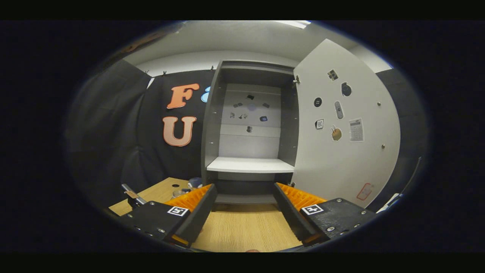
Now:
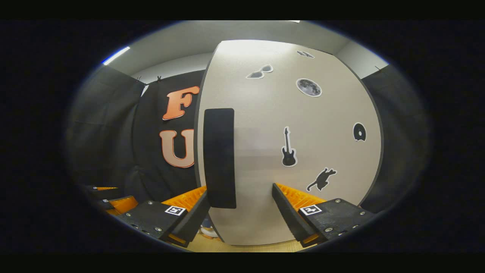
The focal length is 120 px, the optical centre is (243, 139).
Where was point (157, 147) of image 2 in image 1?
[159, 130]
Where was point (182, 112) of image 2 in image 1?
[183, 103]
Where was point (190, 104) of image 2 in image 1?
[190, 97]
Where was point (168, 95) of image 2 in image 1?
[172, 89]
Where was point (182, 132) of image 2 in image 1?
[183, 118]
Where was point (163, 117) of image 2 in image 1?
[168, 106]
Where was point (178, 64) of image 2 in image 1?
[181, 57]
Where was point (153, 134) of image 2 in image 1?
[156, 119]
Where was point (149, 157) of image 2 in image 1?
[150, 141]
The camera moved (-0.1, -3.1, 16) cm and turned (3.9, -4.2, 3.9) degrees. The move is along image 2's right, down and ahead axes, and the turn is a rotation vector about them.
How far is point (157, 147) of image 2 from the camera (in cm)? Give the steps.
Match in image 1: (159, 130)
Lens distortion: too large to triangulate
Estimated depth ≈ 77.4 cm
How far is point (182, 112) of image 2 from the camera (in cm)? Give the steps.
Match in image 1: (183, 103)
Lens distortion: too large to triangulate
Estimated depth ≈ 80.4 cm
